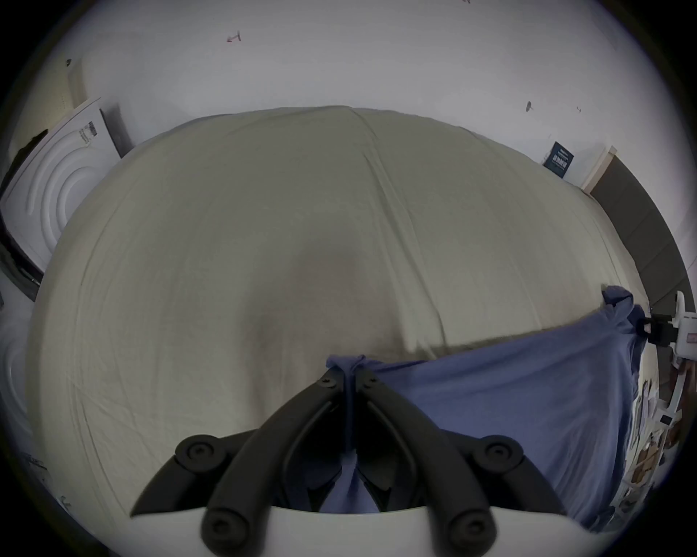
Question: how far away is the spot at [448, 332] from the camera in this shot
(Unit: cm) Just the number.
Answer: 14.2

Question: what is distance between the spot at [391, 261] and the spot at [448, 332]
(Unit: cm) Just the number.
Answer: 7.4

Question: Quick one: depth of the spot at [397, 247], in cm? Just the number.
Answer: 17.7

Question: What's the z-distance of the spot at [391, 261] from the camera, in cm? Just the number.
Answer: 16.9

